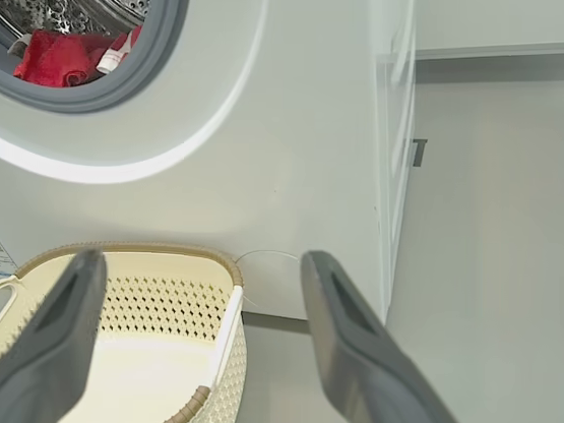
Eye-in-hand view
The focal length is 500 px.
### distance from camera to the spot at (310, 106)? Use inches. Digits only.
16.6

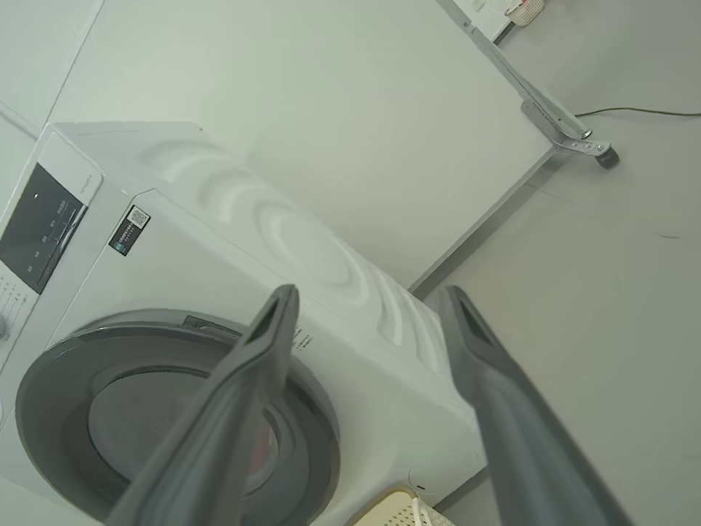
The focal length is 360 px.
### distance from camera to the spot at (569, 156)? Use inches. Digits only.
42.1

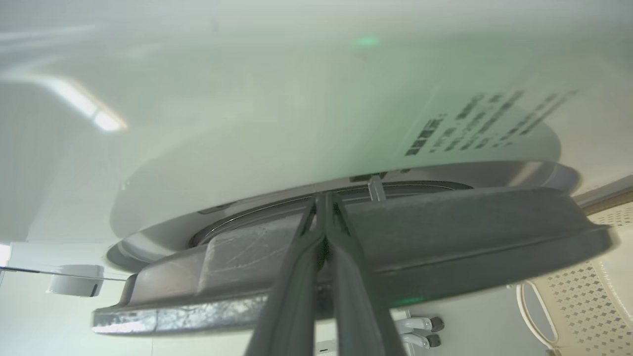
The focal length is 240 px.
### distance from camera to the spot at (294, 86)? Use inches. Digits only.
2.4

